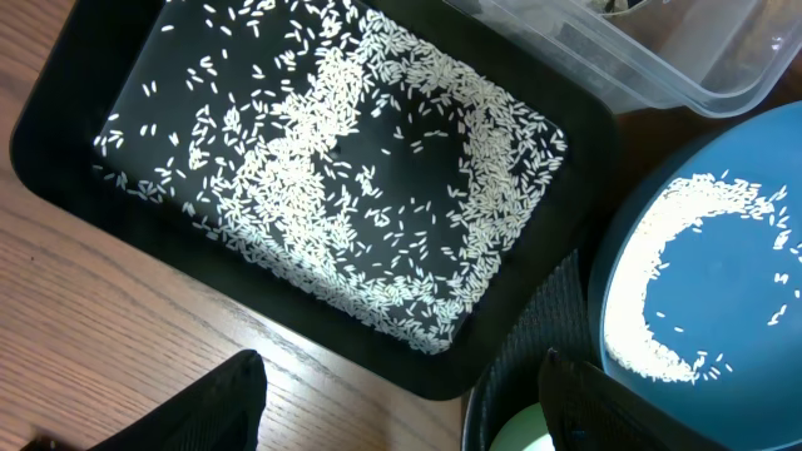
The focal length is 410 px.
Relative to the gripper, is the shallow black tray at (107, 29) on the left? yes
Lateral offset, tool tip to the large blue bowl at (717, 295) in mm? 204 right
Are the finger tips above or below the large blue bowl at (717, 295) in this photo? below
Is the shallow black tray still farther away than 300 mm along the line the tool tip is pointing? no
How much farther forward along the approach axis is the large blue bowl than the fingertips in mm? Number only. 146
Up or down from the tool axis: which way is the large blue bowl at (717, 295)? down
